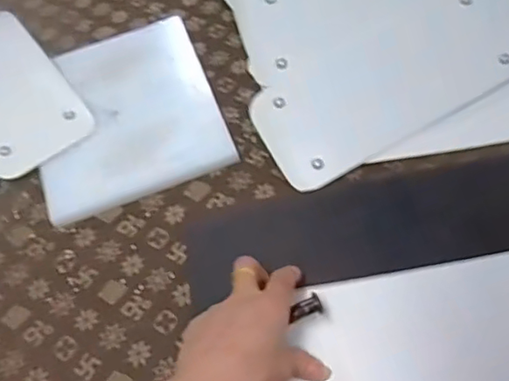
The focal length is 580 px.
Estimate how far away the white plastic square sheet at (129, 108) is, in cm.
66.0
